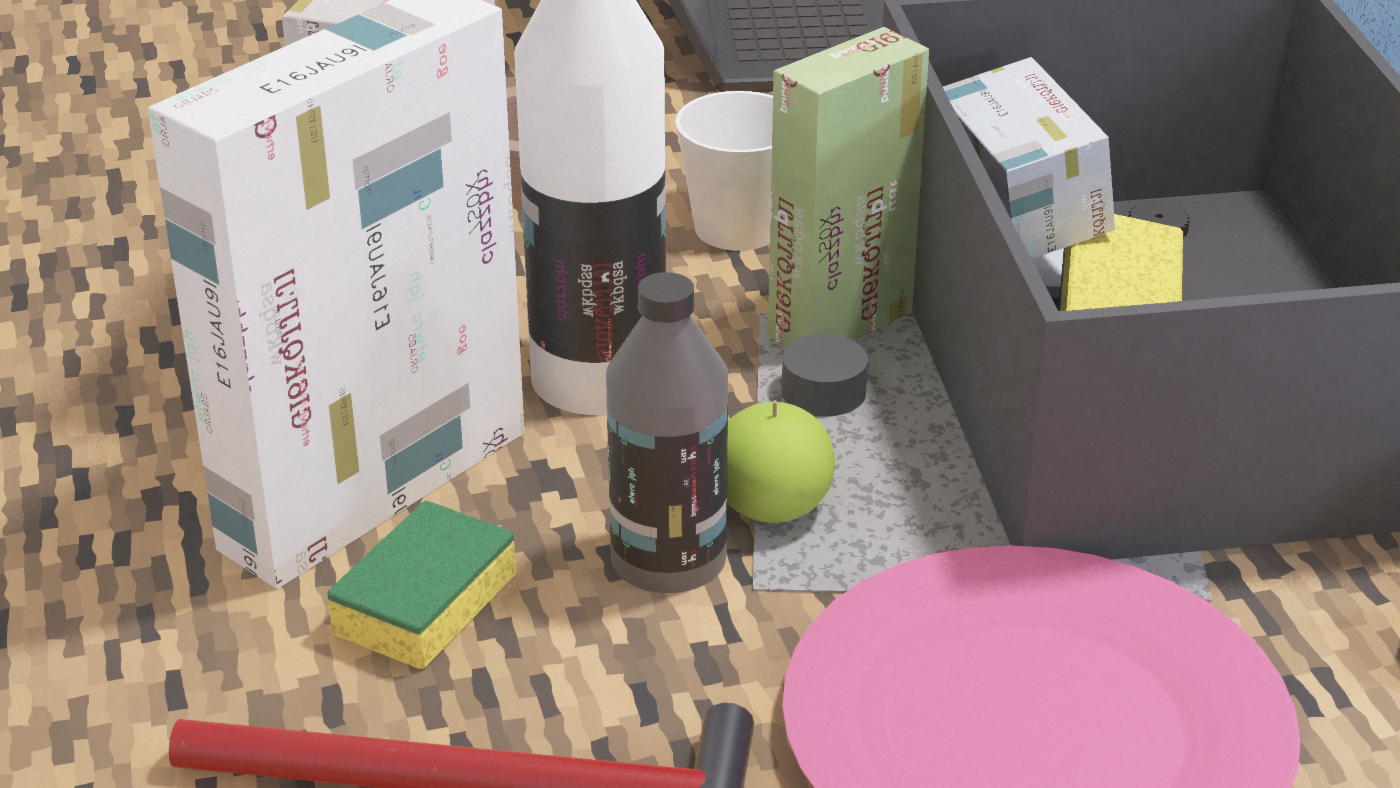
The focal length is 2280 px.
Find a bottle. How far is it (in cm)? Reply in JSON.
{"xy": [667, 445], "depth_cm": 123.7}
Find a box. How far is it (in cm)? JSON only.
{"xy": [1038, 154], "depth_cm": 144.6}
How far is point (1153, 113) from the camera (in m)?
1.611
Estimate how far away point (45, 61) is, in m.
1.840
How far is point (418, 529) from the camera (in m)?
1.294
